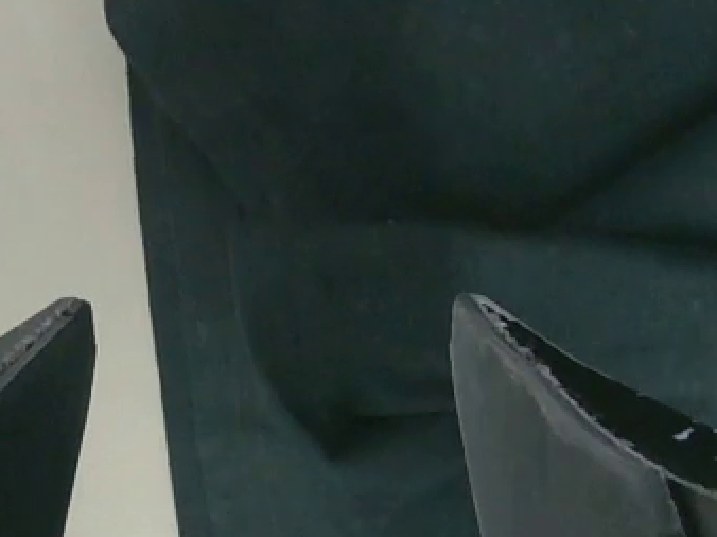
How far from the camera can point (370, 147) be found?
0.203 m

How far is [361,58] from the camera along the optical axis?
0.641 feet

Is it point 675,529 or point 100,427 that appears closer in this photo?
point 675,529

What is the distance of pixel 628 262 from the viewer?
7.68 inches

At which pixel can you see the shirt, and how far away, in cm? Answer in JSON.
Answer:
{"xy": [529, 187], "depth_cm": 19.7}

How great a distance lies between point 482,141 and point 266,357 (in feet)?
0.279

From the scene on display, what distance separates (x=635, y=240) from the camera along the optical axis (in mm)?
193

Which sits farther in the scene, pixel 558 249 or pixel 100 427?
pixel 100 427

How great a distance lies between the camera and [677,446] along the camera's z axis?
0.280 feet

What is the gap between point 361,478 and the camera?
0.235 meters

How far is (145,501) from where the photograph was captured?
0.263 metres

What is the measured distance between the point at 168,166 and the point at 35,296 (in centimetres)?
6.9

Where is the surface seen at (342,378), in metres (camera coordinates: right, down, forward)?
(-0.005, 0.029, 0.227)

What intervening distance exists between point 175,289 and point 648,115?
0.131 metres

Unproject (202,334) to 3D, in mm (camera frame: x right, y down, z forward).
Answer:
(-45, 19, 235)

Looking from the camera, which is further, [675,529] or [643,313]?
[643,313]

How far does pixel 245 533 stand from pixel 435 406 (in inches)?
3.08

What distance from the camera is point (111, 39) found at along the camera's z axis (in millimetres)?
215
